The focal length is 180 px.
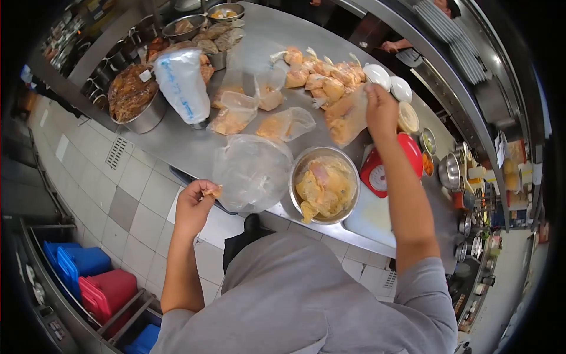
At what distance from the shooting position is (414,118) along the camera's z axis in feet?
2.135

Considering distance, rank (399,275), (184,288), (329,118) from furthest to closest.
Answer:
1. (329,118)
2. (184,288)
3. (399,275)

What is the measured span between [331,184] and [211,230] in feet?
3.741

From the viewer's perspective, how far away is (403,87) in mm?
717

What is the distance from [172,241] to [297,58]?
29.41 inches

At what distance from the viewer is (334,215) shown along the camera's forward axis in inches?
20.52

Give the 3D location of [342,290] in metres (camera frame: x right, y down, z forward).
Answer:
(0.107, 0.190, 0.255)

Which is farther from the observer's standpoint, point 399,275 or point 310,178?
point 310,178

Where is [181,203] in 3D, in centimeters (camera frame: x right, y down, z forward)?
(-19.1, 4.7, 31.6)

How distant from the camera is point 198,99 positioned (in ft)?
1.240

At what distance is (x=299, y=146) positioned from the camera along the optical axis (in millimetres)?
598

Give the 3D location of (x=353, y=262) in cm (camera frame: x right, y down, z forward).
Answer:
(71.1, 80.2, 151.8)

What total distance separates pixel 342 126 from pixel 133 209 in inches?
66.15

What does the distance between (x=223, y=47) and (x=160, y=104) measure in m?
0.282

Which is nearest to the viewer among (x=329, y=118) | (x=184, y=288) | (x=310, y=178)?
(x=184, y=288)

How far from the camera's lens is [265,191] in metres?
0.503

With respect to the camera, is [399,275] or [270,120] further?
[270,120]

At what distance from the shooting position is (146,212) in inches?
48.07

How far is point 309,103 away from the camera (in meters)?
0.658

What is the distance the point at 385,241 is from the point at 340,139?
1.492 ft

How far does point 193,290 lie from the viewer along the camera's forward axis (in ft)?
1.009

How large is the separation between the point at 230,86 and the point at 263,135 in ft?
0.642
